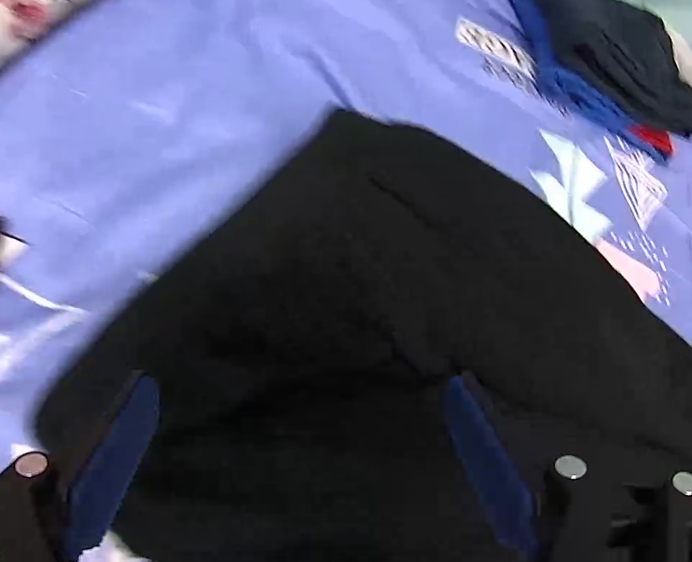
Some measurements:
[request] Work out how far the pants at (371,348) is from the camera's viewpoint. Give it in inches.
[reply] 8.2 in
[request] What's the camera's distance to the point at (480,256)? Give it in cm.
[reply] 24.2 cm
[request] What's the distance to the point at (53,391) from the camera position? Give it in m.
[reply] 0.158 m
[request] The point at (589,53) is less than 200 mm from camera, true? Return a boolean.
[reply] False
